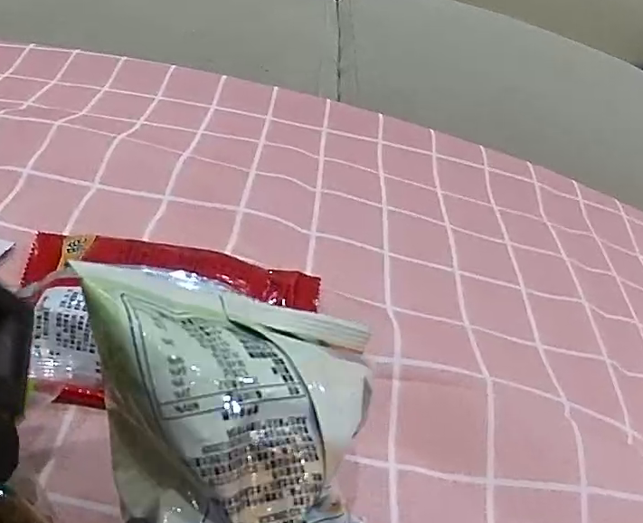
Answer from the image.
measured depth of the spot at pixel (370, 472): 8.9 inches
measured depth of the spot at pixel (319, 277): 11.5 inches
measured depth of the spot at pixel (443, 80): 24.7 inches
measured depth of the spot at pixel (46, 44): 19.7 inches
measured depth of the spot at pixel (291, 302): 10.7 inches
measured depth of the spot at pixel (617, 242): 17.4 inches
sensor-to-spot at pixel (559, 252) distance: 15.6 inches
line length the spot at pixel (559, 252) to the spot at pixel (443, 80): 11.2 inches
